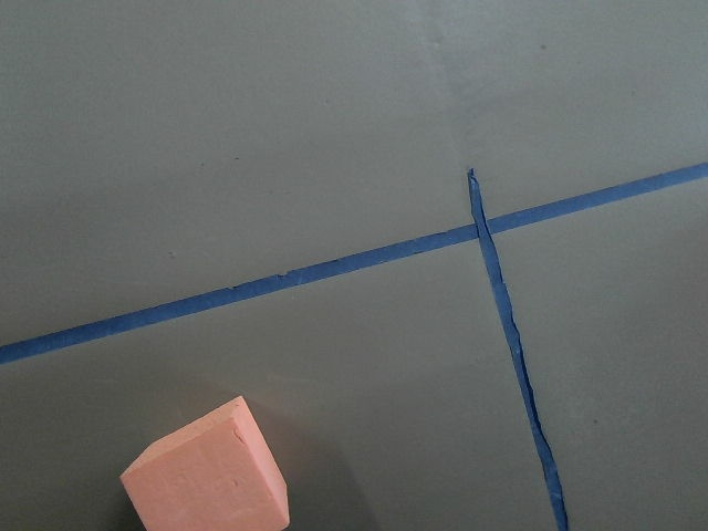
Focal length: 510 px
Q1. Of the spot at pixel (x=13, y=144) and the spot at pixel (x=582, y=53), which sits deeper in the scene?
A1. the spot at pixel (x=582, y=53)

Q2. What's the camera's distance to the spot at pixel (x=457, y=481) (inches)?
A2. about 12.7 inches

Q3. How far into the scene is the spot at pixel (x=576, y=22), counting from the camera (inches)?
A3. about 13.9 inches

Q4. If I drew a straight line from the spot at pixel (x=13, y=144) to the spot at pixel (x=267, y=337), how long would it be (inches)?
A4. about 7.3 inches

